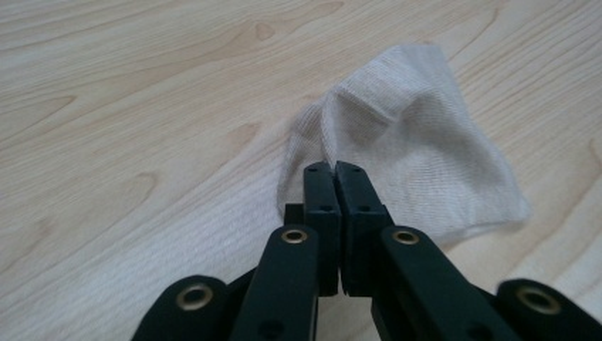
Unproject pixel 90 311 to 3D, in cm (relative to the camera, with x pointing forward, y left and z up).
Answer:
(10.5, 7.2, -4.8)

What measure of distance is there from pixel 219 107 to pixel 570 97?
0.19m

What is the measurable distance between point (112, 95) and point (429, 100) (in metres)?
0.15

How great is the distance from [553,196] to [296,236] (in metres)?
0.13

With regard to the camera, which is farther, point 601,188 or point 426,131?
point 601,188

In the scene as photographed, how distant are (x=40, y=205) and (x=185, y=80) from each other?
8.4 centimetres

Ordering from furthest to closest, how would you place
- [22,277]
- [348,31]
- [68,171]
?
[348,31]
[68,171]
[22,277]

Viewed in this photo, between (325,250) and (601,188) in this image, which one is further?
(601,188)

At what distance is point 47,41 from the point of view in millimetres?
167

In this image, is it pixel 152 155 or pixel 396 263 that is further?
pixel 152 155

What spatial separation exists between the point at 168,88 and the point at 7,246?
9.1cm

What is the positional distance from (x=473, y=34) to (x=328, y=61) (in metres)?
0.10

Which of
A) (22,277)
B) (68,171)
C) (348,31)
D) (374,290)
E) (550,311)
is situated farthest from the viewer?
(348,31)

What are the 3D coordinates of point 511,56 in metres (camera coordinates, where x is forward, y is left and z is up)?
(0.181, -0.125, 0.068)

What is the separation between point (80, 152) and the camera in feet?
0.44

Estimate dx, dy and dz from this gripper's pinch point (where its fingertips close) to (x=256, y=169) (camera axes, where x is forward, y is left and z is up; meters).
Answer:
(0.022, 0.029, 0.008)

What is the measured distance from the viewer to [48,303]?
0.345 feet

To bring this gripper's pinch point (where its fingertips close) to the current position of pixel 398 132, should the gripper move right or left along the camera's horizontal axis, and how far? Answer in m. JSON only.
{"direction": "right", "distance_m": 0.027}

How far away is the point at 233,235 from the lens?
12.0cm

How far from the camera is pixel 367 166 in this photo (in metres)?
0.12

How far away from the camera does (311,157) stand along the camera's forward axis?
11.8 centimetres

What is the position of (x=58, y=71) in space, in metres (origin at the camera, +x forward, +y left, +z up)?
(0.157, 0.125, 0.051)

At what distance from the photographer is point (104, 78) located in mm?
156

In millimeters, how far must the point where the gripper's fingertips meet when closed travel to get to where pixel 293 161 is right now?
20

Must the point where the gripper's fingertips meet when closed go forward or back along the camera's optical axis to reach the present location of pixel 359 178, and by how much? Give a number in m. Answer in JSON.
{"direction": "back", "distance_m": 0.022}

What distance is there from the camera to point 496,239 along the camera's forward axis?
12.4 centimetres

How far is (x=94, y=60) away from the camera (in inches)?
6.40
